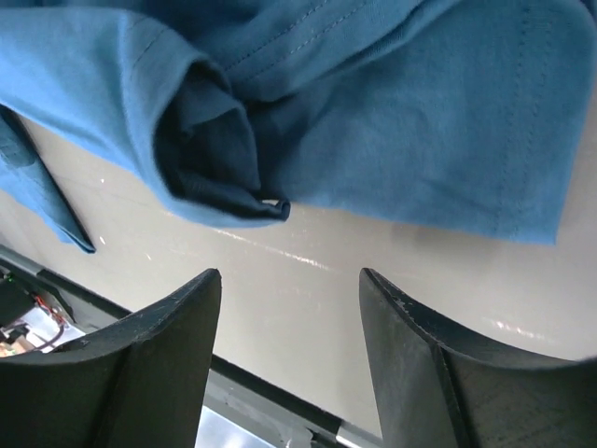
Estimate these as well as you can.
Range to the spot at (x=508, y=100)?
10.4 cm
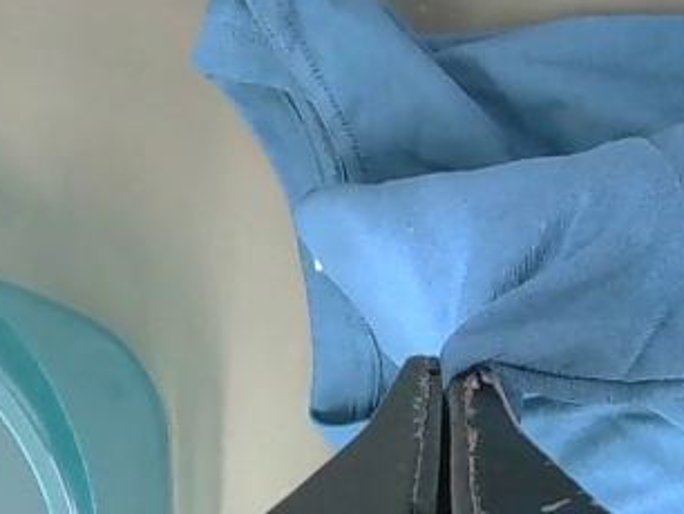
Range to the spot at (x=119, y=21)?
34.3 cm
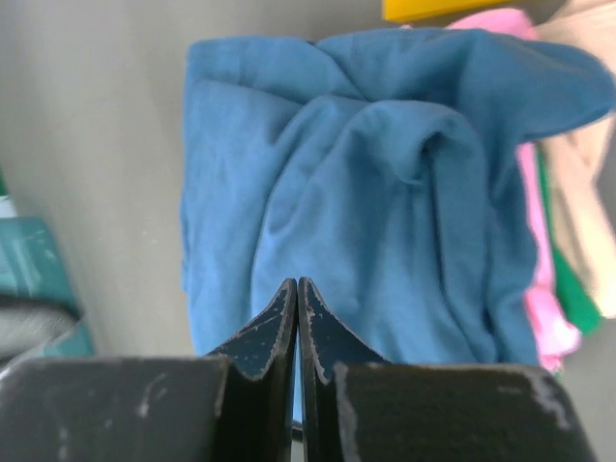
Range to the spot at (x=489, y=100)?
14.6 cm
